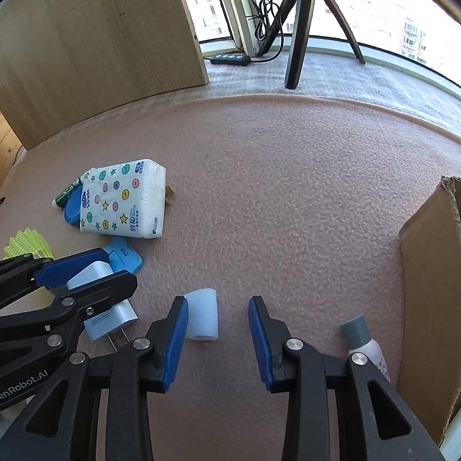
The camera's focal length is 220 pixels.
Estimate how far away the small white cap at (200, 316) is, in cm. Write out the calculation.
True span ≈ 3.1 cm
Edge pixels: (199, 289), (202, 341)
Apparent span = √((202 - 199)² + (341 - 289)²) = 52 px
Depth = focal length × true span / apparent span = 220 × 3.1 / 52 = 13.1 cm
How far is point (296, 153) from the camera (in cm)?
15.8
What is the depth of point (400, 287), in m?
0.10
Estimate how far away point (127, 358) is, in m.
0.07
